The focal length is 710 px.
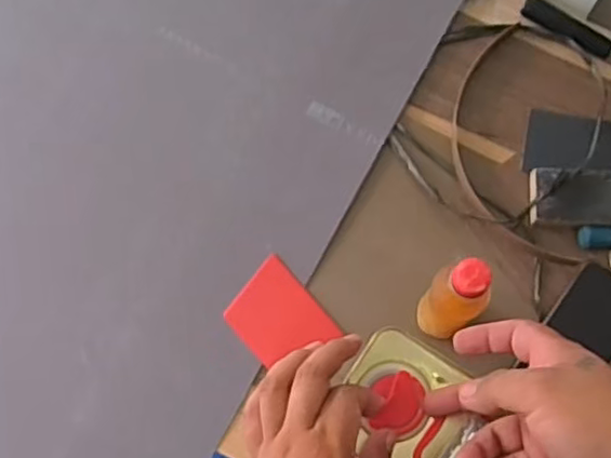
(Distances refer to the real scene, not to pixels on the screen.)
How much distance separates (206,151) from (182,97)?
65 mm

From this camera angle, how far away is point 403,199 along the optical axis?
0.746m

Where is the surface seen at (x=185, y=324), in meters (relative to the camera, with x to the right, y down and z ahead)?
(-0.125, 0.101, 0.742)

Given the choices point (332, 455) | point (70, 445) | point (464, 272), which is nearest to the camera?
point (332, 455)

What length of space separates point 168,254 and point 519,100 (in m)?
0.414

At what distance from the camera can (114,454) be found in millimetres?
706

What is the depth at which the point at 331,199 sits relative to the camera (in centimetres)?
75.6

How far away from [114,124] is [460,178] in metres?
0.371

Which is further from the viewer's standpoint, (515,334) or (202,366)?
(202,366)

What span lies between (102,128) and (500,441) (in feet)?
1.796

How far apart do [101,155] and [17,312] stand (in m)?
0.184

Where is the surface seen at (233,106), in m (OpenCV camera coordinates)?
(-0.077, -0.130, 0.790)

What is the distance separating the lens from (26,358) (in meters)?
0.722

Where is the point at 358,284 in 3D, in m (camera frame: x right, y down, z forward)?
(0.055, 0.058, 0.721)

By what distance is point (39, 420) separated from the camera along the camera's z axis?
70.9cm

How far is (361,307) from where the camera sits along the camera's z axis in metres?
0.711

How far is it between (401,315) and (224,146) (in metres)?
0.264

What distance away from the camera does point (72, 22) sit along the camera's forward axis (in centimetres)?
81.0

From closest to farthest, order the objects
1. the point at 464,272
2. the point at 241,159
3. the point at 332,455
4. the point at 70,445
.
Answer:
the point at 332,455
the point at 464,272
the point at 70,445
the point at 241,159

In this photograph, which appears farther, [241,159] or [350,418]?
[241,159]

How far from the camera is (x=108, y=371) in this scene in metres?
0.725

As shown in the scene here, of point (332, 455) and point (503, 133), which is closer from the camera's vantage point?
point (332, 455)

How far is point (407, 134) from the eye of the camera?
77.3cm
